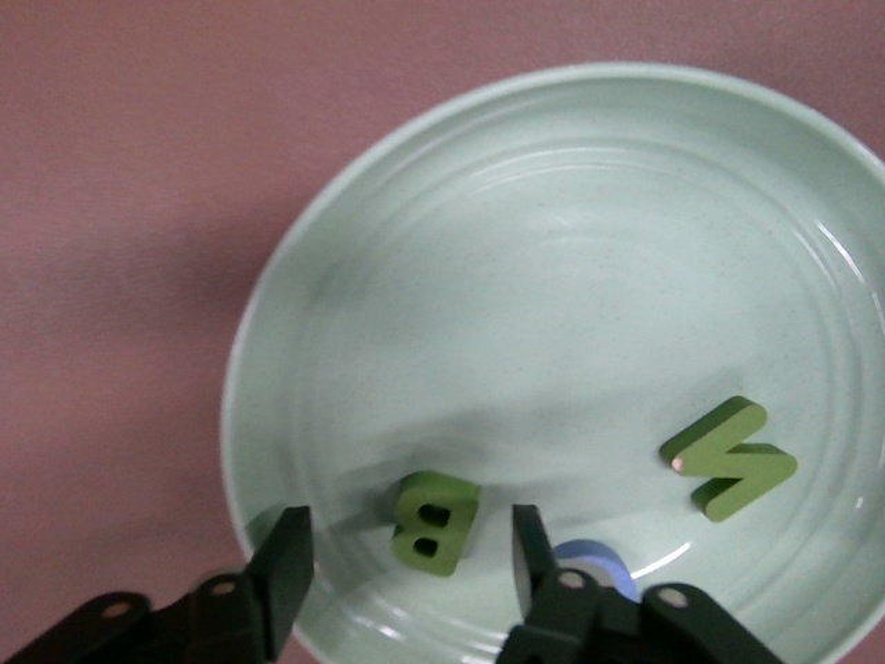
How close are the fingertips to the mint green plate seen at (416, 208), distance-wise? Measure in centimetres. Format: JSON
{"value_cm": 9.6}

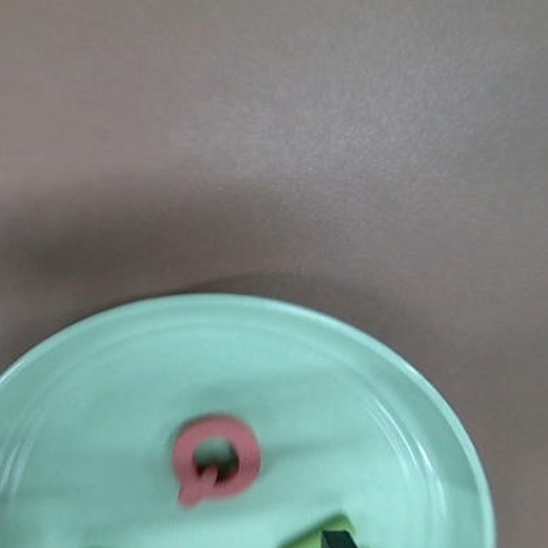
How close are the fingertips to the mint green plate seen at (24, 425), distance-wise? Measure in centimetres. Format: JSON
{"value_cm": 7.1}

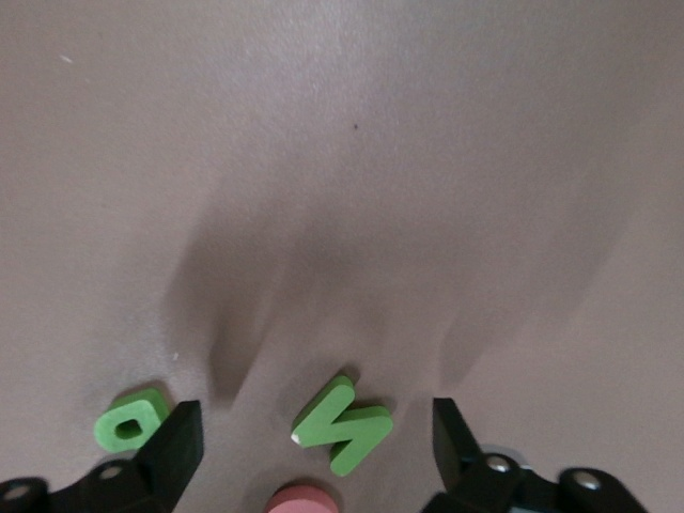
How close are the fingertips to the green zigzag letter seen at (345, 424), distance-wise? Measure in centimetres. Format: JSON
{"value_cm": 1.3}

